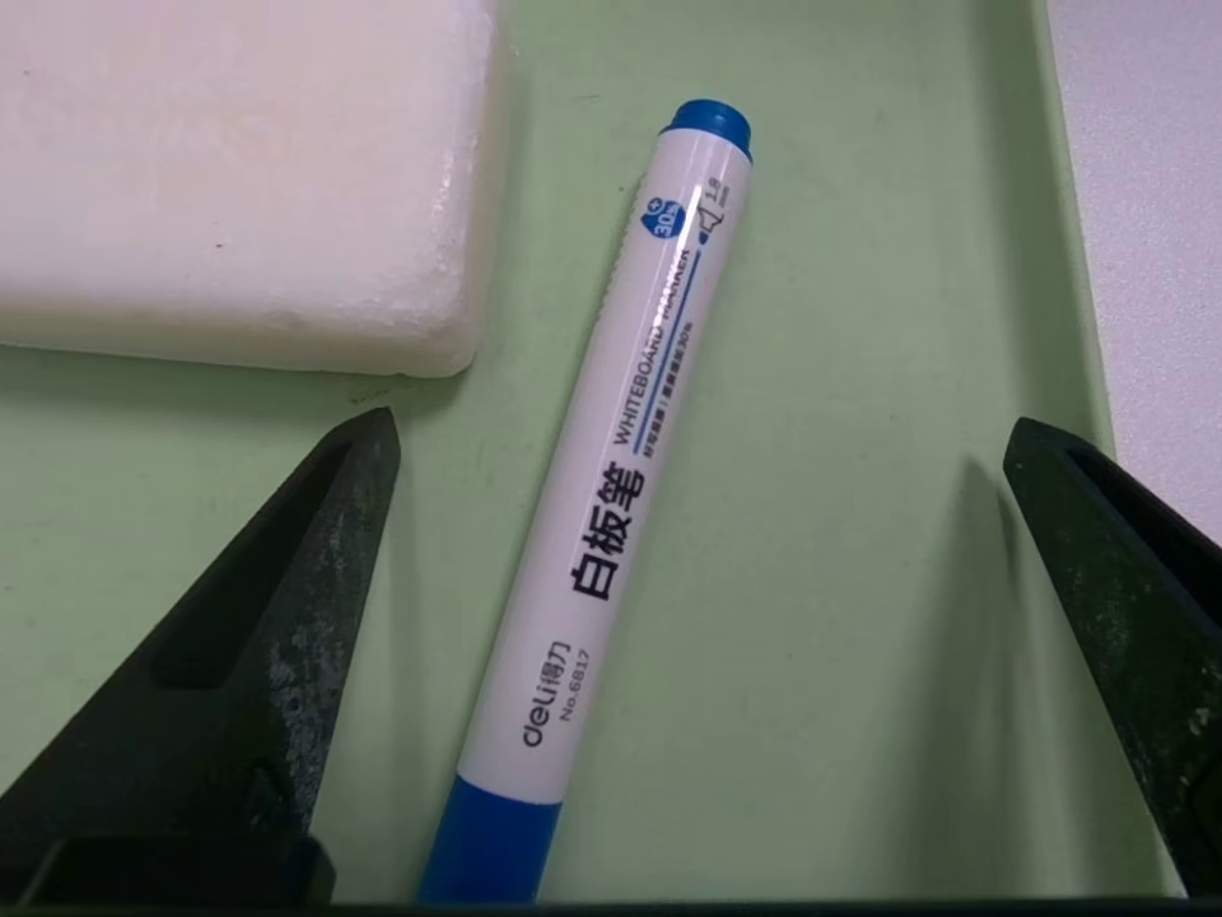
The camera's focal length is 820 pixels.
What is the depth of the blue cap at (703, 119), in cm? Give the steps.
Physical span ≈ 1.2 cm
Edges: (676, 111), (750, 135)
Span in pixels = √((750 − 676)² + (135 − 111)²) = 78 px
Distance = focal length × physical span ÷ span in pixels = 820 × 1.2 ÷ 78 = 12.6 cm
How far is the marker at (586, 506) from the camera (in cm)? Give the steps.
Physical span ≈ 1.5 cm
Edges: (543, 493), (644, 524)
Span in pixels = √((644 − 543)² + (524 − 493)²) = 106 px
Distance = focal length × physical span ÷ span in pixels = 820 × 1.5 ÷ 106 = 11.6 cm
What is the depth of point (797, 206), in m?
0.138
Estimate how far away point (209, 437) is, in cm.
12.7
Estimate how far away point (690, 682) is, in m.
0.124
